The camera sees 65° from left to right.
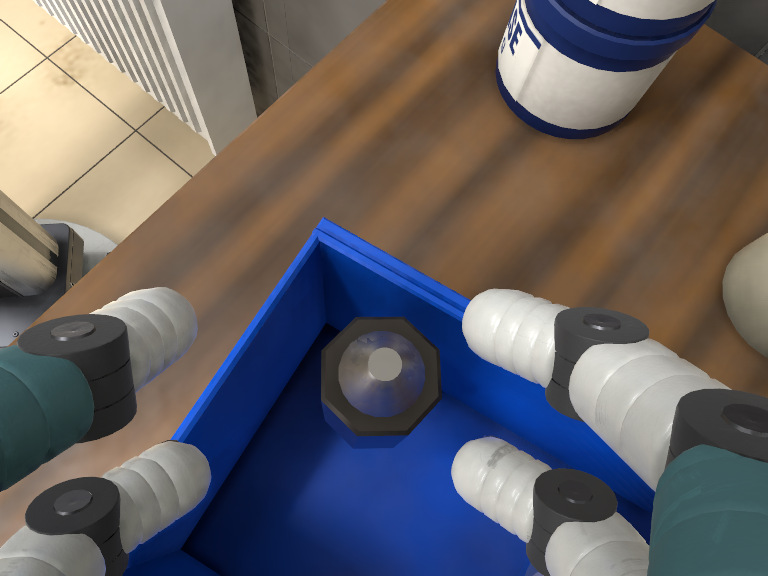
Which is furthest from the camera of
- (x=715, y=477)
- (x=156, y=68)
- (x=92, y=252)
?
(x=92, y=252)

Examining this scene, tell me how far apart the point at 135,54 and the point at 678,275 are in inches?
35.92

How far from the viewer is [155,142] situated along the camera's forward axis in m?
1.288

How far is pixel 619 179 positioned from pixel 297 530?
11.00 inches

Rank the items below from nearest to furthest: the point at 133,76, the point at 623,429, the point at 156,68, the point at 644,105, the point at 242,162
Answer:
the point at 623,429 → the point at 242,162 → the point at 644,105 → the point at 156,68 → the point at 133,76

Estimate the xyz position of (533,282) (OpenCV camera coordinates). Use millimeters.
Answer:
(87, -3, 353)

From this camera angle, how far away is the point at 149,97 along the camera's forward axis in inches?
52.04

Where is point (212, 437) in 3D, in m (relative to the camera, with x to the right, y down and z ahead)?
(-0.066, 0.057, 0.232)

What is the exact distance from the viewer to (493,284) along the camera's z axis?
35.1 cm

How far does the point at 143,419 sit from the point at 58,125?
47.14 inches

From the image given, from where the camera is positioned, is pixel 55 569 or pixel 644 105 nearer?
pixel 55 569

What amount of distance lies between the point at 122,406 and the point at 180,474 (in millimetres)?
33

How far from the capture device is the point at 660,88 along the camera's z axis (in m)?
0.405

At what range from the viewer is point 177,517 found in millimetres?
130

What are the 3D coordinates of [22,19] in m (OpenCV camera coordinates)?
(-0.814, -0.604, 1.363)

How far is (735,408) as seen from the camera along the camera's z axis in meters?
0.079

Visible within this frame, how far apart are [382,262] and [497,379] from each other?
0.075 m

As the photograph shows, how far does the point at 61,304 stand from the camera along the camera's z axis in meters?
0.330

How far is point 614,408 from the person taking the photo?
0.092 metres

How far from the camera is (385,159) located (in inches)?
14.67

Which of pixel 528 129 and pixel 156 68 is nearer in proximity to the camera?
pixel 528 129

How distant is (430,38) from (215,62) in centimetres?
59.8

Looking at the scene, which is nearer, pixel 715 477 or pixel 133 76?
pixel 715 477
